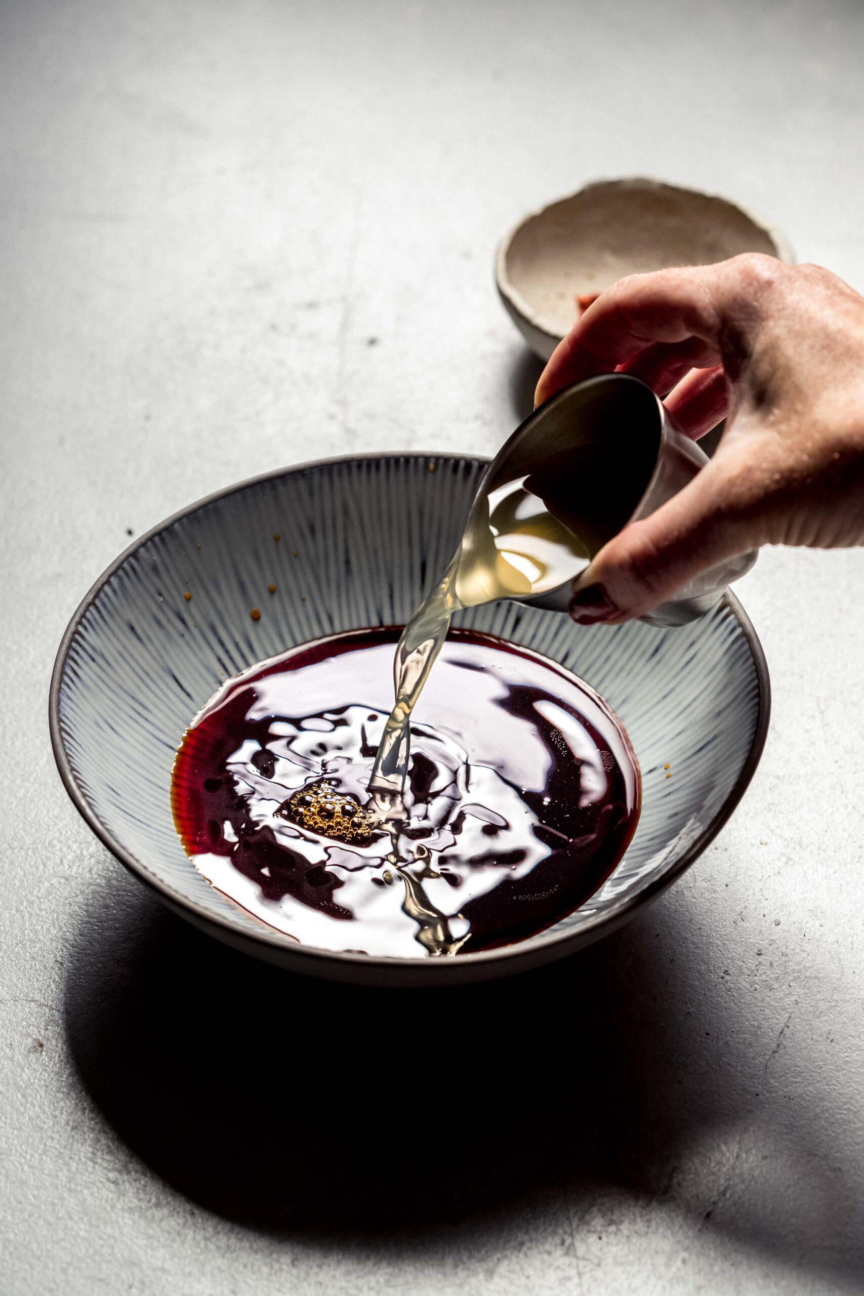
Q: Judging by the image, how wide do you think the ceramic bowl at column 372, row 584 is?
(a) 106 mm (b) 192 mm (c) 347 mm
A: b
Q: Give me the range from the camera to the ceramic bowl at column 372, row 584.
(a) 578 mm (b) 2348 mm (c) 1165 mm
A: a
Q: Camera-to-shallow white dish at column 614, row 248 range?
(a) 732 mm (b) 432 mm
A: a
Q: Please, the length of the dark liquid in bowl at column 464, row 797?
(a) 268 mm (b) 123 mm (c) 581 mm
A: b
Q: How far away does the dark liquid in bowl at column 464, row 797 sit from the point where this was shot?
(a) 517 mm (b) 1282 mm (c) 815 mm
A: a
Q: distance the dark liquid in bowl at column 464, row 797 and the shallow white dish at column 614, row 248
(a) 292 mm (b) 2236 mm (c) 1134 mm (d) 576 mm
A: a
